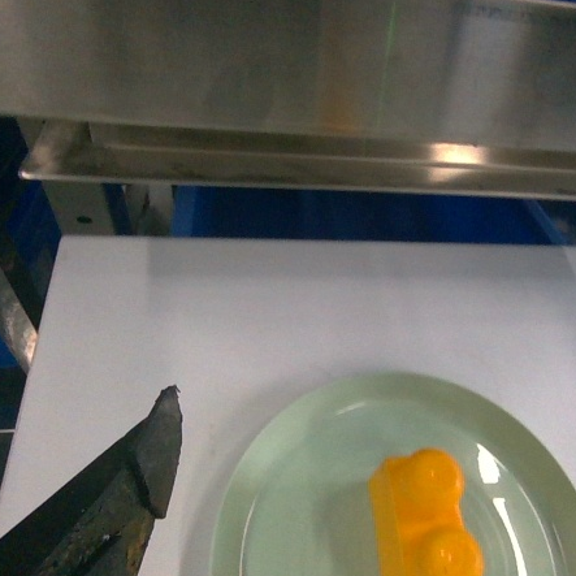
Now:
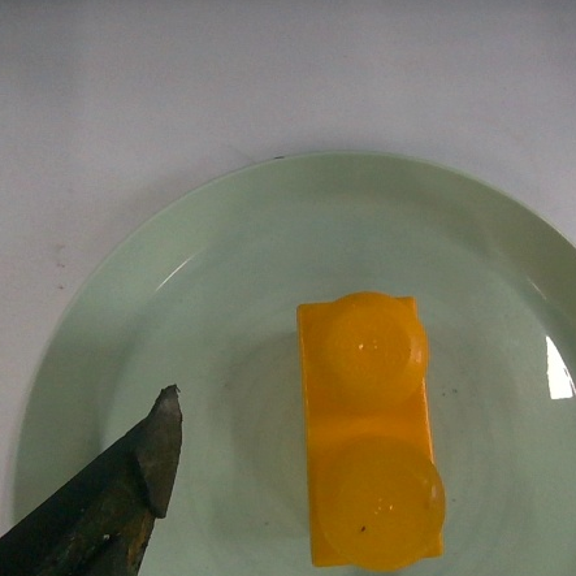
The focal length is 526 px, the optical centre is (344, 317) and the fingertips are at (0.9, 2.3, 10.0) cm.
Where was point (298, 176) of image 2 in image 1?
[364, 386]
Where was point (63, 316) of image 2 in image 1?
[218, 472]
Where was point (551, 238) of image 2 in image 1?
[512, 422]
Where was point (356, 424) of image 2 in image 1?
[426, 524]
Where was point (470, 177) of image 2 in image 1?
[463, 387]
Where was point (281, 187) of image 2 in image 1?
[354, 392]
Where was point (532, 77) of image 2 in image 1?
[486, 327]
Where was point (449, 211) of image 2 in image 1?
[451, 407]
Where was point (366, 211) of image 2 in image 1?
[401, 407]
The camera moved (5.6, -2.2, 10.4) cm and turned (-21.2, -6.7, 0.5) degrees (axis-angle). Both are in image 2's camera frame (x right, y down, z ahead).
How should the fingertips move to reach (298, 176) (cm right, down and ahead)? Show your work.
In image 1: (364, 386)
Lens distortion: small
Without the rotation = (364, 386) rotated by (21.2, 6.7, -0.5) degrees = (428, 187)
Disparity in x = 428 - 298 = 130 px
Pixels from centre = 428 - 344 = 84 px
Depth = (focal length * move right - pixels from centre * move ahead) / disparity = (526 * 5.6 - 84 * 10.4) / 130 = (2945.6 - 873.6) / 130 = 2072 / 130 = 15.9 cm
Right of the camera = (x - centre x) * depth / focal length = (298 - 344) * 15.9 / 526 = -1.4 cm
Down from the camera = (y - centre y) * depth / focal length = (176 - 317) * 15.9 / 526 = -4.3 cm
Offset = (right, down, depth) - fingertips = (-1.4, -4.3, 15.9) - (0.9, 2.3, 10.0) = (-2.3, -6.6, 5.9) cm
If I closed now, would that point be between the fingertips? no
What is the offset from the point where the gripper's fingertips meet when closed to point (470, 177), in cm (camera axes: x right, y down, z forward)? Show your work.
In image 1: (463, 387)
Lens distortion: small
Without the rotation = (463, 387) rotated by (21.2, 6.7, -0.5) degrees = (533, 187)
Disparity in x = 533 - 470 = 63 px
Pixels from centre = 533 - 344 = 189 px
Depth = (focal length * move right - pixels from centre * move ahead) / disparity = (526 * 5.6 - 189 * 10.4) / 63 = (2945.6 - 1965.6) / 63 = 980 / 63 = 15.6 cm
Right of the camera = (x - centre x) * depth / focal length = (470 - 344) * 15.6 / 526 = 3.7 cm
Down from the camera = (y - centre y) * depth / focal length = (177 - 317) * 15.6 / 526 = -4.2 cm
Offset = (right, down, depth) - fingertips = (3.7, -4.2, 15.6) - (0.9, 2.3, 10.0) = (2.8, -6.5, 5.6) cm
If I closed now, would that point be between the fingertips? no
